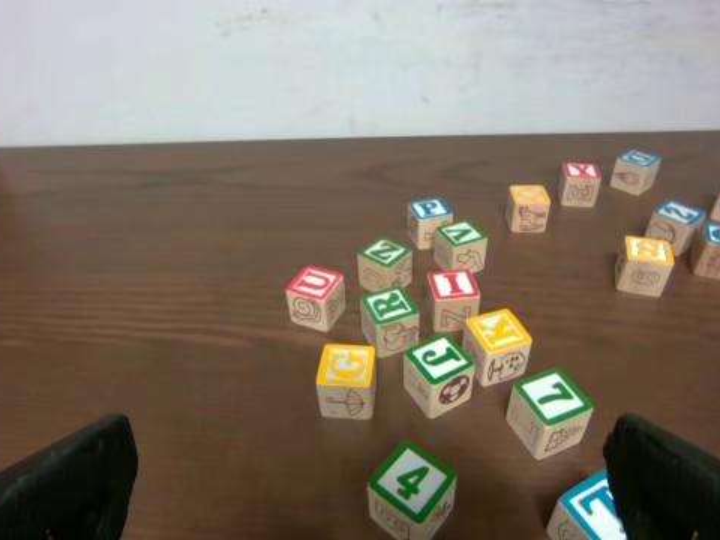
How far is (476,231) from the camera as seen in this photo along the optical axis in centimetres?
37.2

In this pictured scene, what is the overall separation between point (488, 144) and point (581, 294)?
269 millimetres

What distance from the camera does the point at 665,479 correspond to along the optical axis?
73 mm

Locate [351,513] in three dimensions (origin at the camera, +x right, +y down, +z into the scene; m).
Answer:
(-0.004, 0.119, 0.237)

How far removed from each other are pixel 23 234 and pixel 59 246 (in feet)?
0.172

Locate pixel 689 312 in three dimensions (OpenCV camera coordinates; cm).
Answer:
(22.9, 3.0, 33.3)

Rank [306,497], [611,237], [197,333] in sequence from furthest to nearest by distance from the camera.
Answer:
[611,237] → [197,333] → [306,497]

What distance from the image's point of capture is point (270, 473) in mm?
256

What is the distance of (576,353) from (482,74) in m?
0.367

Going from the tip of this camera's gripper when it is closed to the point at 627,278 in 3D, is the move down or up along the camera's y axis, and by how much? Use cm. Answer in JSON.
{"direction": "up", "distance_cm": 2.8}

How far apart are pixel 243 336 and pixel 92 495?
258 millimetres

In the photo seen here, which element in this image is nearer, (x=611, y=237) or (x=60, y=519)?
(x=60, y=519)

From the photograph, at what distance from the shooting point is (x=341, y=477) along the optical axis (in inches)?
9.91

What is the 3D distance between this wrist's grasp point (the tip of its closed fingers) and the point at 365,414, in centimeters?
18.7

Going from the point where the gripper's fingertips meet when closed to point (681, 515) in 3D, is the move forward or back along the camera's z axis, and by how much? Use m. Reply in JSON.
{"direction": "back", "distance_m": 0.026}

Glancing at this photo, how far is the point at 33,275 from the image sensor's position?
1.343 ft

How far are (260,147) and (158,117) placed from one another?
0.452 feet

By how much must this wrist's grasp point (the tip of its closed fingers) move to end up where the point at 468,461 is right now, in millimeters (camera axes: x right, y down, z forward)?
(57, 67, 160)

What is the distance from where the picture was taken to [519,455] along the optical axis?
256 mm

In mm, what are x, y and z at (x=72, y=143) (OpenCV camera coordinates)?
(-376, -166, 638)

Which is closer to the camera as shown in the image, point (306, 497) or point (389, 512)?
point (389, 512)

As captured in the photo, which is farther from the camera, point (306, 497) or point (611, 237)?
point (611, 237)

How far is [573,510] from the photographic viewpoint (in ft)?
0.663

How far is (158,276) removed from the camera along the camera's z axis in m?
0.398

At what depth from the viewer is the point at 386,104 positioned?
0.580m

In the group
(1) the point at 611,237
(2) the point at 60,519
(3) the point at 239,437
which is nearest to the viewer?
(2) the point at 60,519

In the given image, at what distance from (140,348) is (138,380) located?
29 millimetres
